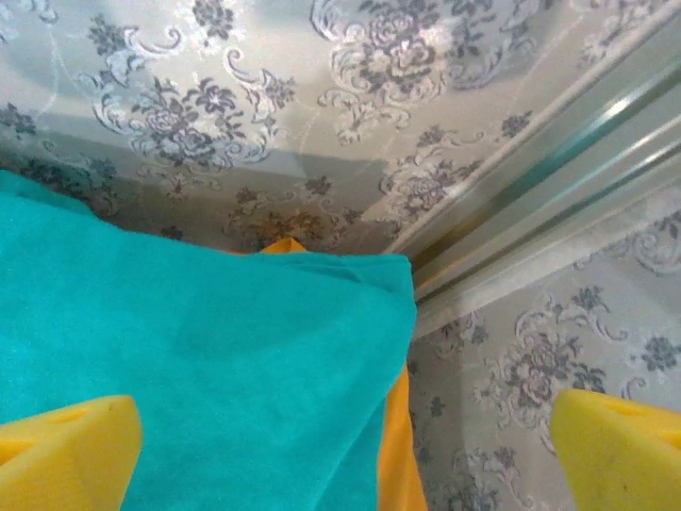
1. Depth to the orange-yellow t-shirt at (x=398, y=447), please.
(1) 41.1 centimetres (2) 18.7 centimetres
2
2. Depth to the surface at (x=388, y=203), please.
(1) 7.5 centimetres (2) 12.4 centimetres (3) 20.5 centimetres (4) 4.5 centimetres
3
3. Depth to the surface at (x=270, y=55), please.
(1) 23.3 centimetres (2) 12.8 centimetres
2
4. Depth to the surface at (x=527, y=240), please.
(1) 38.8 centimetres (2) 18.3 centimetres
2
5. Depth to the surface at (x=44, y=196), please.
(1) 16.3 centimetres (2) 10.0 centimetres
1
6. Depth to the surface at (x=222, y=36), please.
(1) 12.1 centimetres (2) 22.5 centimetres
1
